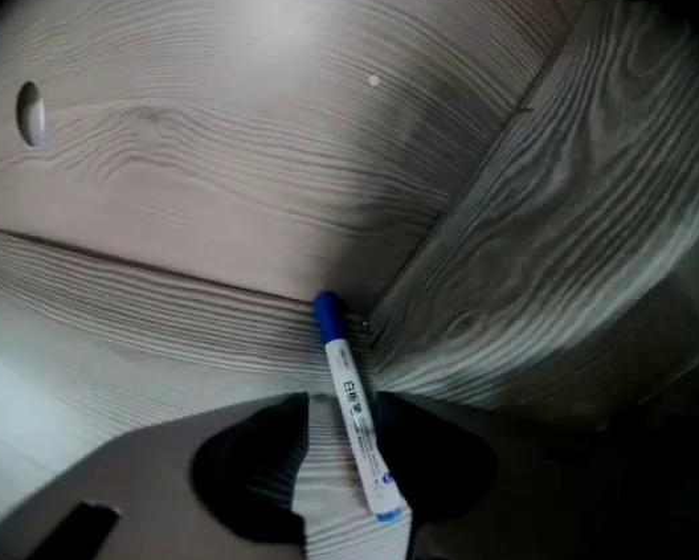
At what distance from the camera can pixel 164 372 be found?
7.1 centimetres

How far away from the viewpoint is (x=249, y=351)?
0.099 meters

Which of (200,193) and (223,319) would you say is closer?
(200,193)

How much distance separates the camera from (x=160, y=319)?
8.6 centimetres

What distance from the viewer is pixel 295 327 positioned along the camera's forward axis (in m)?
0.122

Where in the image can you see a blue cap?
[330,318]

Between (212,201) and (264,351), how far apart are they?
8.2cm

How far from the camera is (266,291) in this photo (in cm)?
12.3

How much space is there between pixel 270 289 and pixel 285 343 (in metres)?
0.036

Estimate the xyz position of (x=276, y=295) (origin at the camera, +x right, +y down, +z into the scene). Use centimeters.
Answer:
(-4.8, 1.0, 12.7)

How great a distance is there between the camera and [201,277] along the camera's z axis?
104mm

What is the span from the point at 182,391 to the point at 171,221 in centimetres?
8.2

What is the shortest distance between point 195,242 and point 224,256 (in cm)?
1.7

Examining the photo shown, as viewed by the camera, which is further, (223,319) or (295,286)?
(295,286)

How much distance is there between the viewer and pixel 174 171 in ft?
0.210

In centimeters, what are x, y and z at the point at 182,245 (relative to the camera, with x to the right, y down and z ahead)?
(-8.7, -2.0, 8.6)

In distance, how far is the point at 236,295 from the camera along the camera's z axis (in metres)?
0.114

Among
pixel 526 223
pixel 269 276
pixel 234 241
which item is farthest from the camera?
pixel 269 276
